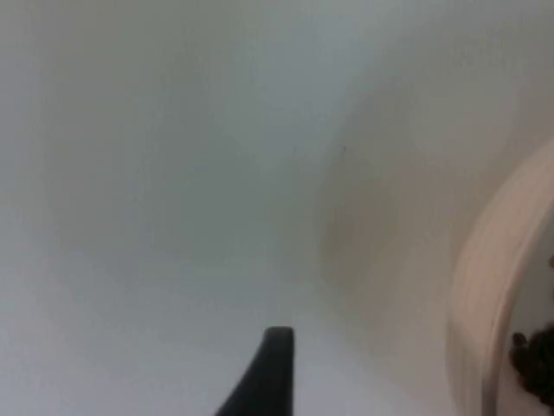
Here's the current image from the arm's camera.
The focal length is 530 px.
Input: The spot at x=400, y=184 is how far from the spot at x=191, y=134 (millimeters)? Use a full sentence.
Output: As the crow flies, the spot at x=191, y=134 to the spot at x=400, y=184 is 67 millimetres.
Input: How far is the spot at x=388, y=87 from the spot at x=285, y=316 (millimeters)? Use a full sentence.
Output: distance from the spot at x=388, y=87 to the spot at x=285, y=316 is roughly 79 millimetres
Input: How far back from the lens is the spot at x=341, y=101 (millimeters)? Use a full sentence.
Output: From the viewpoint of this photo, the spot at x=341, y=101 is 166 millimetres away.
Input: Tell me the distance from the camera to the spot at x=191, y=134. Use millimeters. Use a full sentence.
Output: Looking through the camera, the spot at x=191, y=134 is about 161 millimetres away.
